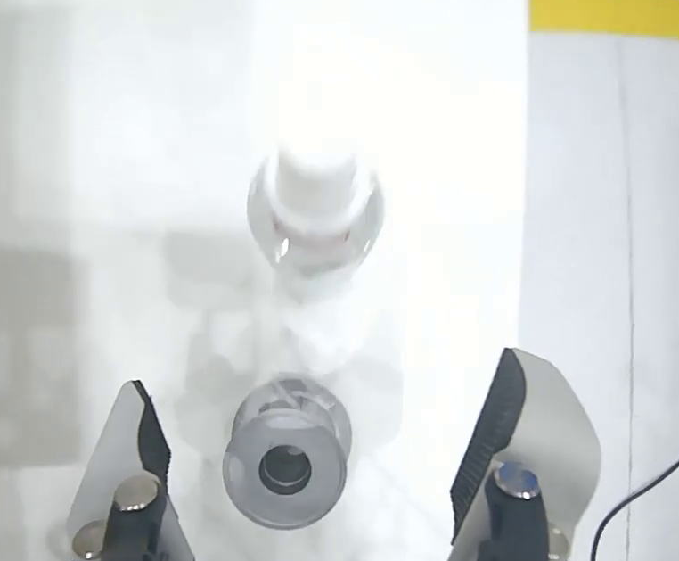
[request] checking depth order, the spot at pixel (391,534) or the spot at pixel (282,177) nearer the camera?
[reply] spot at pixel (282,177)
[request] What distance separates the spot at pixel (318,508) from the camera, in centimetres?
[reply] 14.9
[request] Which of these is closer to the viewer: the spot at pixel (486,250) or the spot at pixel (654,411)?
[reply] spot at pixel (486,250)
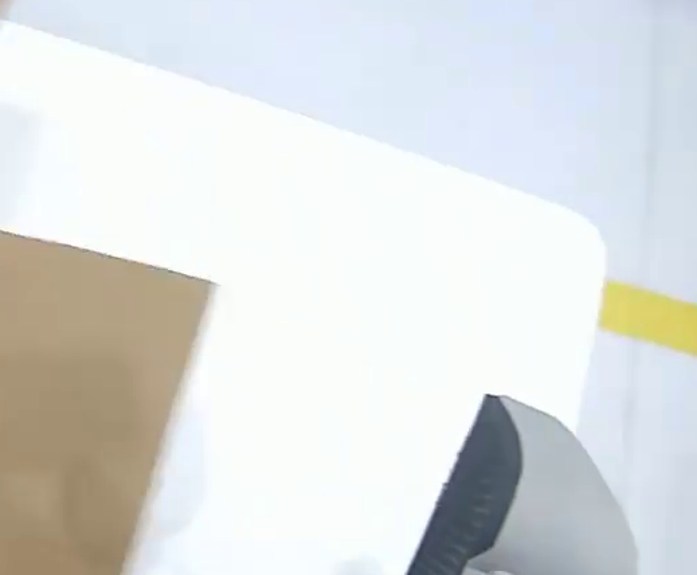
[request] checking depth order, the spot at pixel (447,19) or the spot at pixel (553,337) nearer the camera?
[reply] spot at pixel (553,337)
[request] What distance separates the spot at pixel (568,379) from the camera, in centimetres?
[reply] 46.9
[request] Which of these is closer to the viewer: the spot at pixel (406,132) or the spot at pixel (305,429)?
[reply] spot at pixel (305,429)
